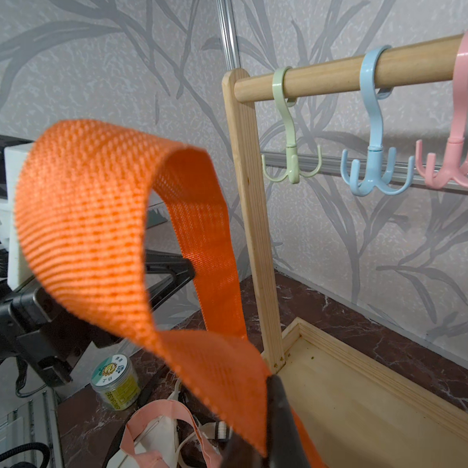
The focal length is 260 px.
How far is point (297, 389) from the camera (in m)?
0.576
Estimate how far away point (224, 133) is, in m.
0.825
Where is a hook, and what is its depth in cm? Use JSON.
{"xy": [292, 172], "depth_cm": 35.6}
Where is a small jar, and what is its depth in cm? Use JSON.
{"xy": [115, 377], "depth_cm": 57.4}
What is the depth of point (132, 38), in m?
0.609
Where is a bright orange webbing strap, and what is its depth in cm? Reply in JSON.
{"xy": [94, 166], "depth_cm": 6.2}
